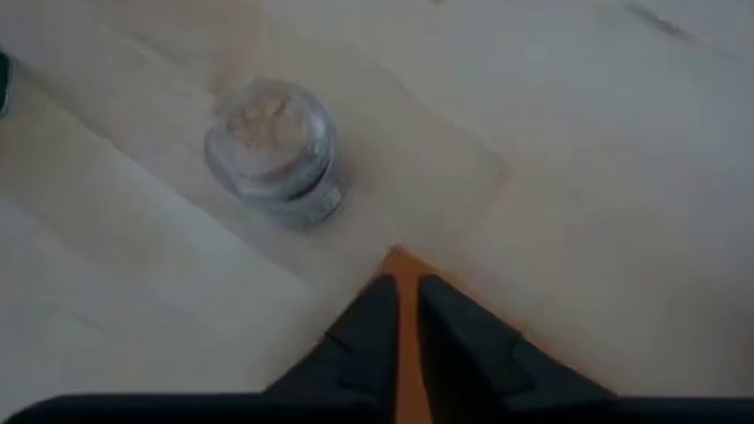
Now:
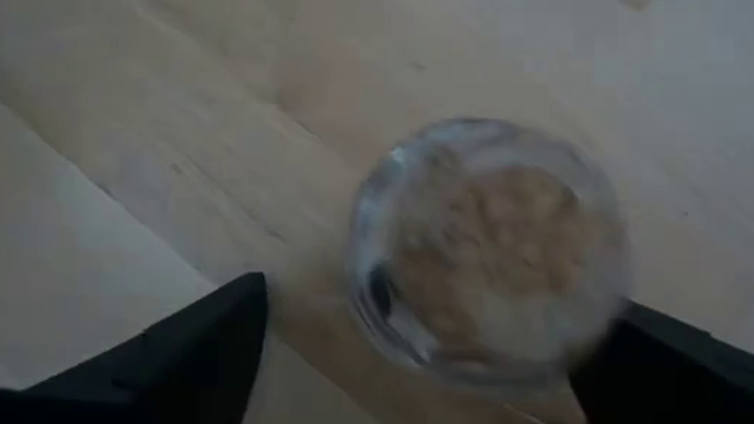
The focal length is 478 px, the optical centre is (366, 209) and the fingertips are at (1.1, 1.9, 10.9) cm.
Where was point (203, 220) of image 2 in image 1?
[174, 161]
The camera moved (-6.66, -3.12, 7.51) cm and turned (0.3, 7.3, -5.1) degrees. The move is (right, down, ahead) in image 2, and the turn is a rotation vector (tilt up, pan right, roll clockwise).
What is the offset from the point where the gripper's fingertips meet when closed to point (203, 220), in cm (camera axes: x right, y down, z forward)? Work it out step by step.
Same point in image 1: (174, 161)
Lens distortion: small
With the camera's turn undone = (174, 161) rotated by (-0.3, -7.3, 5.1) degrees = (105, 140)
Shift in x = 105 − 203 = -98 px
Pixels from centre = 105 − 366 = -261 px
Depth = (focal length × move right − pixels from centre × move ahead) ÷ shift = (478 × (-6.66) − (-261) × 7.51) ÷ (-98) = (-3183.48 − (-1960.11)) ÷ (-98) = -1223.37 ÷ (-98) = 12.5 cm
Right of the camera = (x − centre x) × depth ÷ focal length = (203 − 366) × 12.5 ÷ 478 = -4.3 cm
Down from the camera = (y − centre y) × depth ÷ focal length = (220 − 209) × 12.5 ÷ 478 = 0.3 cm
Offset = (right, down, depth) − fingertips = (-4.3, 0.3, 12.5) − (1.1, 1.9, 10.9) = (-5.4, -1.6, 1.6) cm
If I closed now, would that point be between the fingertips? no
